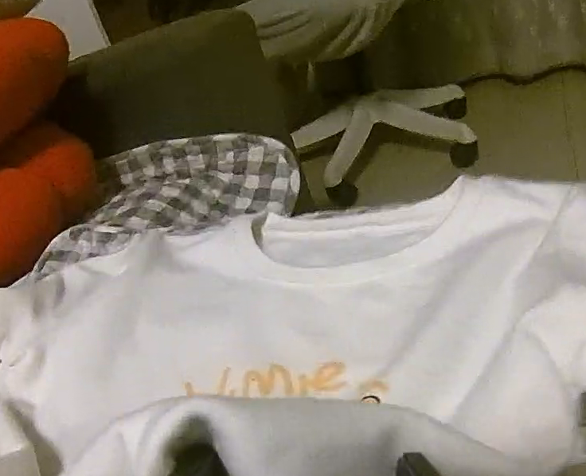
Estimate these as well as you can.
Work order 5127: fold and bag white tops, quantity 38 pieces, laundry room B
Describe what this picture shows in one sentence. A white long-sleeved top with orange lettering is spread out in front of the camera, with gray-and-white checkered fabric, a plush-looking red-orange object and the wheeled base of a chair behind it.
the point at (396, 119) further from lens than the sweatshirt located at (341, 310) Yes
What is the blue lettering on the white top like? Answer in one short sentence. The lettering on the white top is orange, not blue, and looks handwritten.
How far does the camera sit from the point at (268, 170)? Roughly 58.3 cm from the viewpoint.
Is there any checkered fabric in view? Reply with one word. Yes
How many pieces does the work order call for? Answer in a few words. 38 pieces
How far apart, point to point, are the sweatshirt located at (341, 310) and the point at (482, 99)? I get 142.3 cm.
